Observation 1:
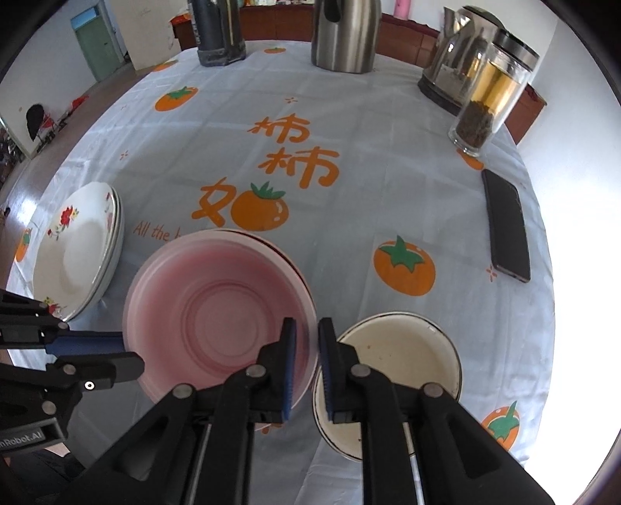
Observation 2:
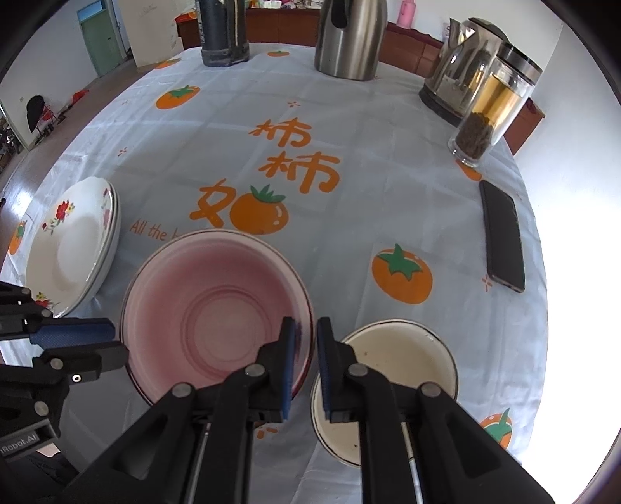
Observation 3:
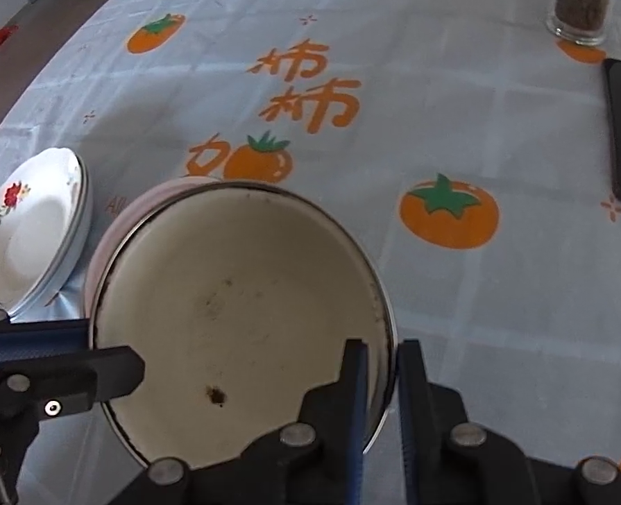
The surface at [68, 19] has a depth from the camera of 312.7 cm.
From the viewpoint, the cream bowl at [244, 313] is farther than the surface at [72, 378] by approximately 5.2 cm.
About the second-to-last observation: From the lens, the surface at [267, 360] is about 8.8 cm away.
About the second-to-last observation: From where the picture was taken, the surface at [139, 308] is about 12.6 cm away.
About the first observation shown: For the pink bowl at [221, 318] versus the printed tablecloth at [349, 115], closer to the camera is the pink bowl.
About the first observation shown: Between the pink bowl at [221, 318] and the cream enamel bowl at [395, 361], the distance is 14.4 cm.
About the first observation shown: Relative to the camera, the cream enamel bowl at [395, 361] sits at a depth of 17.6 cm.
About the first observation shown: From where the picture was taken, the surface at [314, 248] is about 21.0 cm away.
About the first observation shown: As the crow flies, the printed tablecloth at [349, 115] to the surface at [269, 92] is 14.0 cm.
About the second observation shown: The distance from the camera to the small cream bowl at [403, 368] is 16.6 cm.
